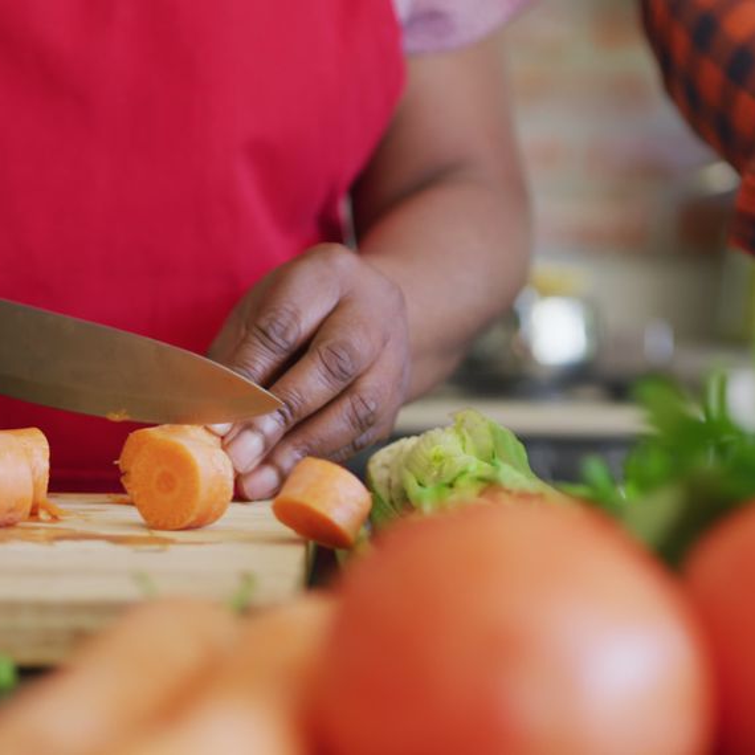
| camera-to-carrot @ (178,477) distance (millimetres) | 1033 |
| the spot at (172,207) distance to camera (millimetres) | 1221 |
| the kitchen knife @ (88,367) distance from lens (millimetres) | 1109 |
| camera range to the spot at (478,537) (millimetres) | 643 |
